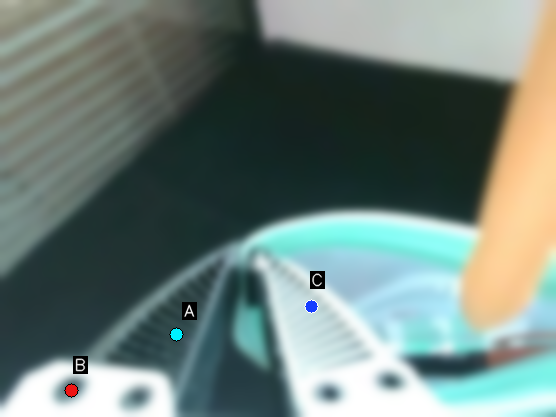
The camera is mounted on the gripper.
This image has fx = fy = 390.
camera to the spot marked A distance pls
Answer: roughly 3.6 inches
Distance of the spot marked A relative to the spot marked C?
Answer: roughly 1.3 inches
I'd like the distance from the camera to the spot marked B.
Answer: roughly 2.7 inches
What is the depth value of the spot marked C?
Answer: roughly 3.8 inches
